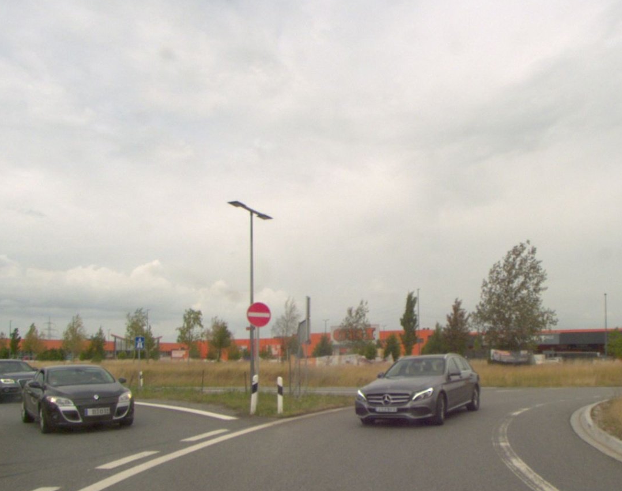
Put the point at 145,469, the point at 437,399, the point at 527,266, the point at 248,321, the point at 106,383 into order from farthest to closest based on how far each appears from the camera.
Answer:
1. the point at 527,266
2. the point at 248,321
3. the point at 106,383
4. the point at 437,399
5. the point at 145,469

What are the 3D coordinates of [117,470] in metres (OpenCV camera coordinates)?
(-2.82, 3.29, 7.58)

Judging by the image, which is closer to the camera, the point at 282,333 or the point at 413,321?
the point at 413,321

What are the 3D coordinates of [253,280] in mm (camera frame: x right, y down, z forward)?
(-2059, 1352, 20171)

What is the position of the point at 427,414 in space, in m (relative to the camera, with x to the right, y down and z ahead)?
(2.34, 3.31, 9.87)

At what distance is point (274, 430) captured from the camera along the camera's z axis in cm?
1105

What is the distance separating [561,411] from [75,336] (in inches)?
2415

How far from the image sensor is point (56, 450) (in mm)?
9621

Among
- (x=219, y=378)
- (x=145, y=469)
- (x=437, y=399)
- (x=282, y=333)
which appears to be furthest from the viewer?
(x=282, y=333)

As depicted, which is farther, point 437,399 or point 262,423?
point 262,423

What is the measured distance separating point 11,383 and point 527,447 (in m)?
19.0

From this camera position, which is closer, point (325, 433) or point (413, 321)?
point (325, 433)

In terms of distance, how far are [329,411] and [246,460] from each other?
7186 millimetres

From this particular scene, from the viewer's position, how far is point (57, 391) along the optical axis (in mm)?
11693

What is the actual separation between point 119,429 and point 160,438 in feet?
5.43

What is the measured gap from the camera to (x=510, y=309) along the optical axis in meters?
41.3

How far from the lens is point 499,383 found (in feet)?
86.3

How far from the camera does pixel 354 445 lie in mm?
8708

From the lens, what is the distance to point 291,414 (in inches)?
527

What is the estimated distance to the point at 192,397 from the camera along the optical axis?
21295 millimetres

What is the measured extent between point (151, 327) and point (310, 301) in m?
51.1

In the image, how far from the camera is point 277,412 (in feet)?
46.5

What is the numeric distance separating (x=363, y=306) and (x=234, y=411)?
3625 cm
